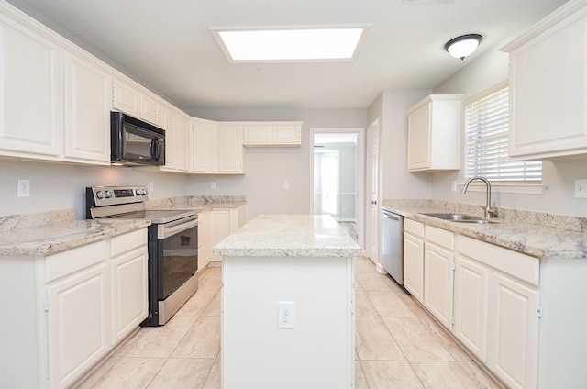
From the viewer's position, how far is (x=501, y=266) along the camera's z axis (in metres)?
1.46

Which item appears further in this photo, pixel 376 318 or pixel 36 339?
pixel 376 318

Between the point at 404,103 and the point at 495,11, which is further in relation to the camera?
the point at 404,103

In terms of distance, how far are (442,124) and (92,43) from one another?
353 cm

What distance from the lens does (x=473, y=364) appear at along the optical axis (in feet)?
5.76

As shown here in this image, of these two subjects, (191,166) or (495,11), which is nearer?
(495,11)

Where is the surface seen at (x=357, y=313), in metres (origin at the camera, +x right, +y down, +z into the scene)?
(0.60, 1.12, 2.43)

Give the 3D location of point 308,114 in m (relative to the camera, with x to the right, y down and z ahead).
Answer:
(0.25, -1.34, 4.31)

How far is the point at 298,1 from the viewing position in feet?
5.87

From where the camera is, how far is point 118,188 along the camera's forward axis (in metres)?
2.51

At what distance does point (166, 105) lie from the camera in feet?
9.94

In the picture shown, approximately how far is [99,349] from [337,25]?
9.30 ft

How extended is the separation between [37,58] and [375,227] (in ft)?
12.5

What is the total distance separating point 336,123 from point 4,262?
4.01 meters

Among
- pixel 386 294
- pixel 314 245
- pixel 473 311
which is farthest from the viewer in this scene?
pixel 386 294

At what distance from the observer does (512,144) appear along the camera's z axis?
1.76m

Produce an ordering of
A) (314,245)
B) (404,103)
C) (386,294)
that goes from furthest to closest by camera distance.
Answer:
(404,103) → (386,294) → (314,245)

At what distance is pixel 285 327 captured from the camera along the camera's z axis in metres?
1.31

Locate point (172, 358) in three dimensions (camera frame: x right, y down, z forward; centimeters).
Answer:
(-86, 116, 183)

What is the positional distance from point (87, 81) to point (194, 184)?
256 cm

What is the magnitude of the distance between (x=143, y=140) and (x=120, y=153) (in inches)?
14.0

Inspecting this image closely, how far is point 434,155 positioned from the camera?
112 inches

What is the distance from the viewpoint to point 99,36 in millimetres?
2193
